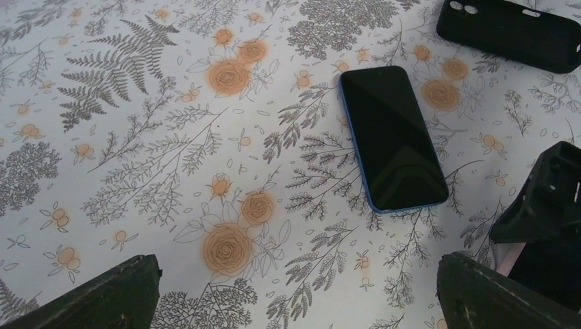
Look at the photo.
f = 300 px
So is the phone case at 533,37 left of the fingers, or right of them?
right
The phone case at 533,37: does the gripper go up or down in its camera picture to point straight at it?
up
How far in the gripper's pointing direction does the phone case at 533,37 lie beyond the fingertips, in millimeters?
295 millimetres
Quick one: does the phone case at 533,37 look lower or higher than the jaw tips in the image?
higher
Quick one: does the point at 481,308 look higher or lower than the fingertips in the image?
lower
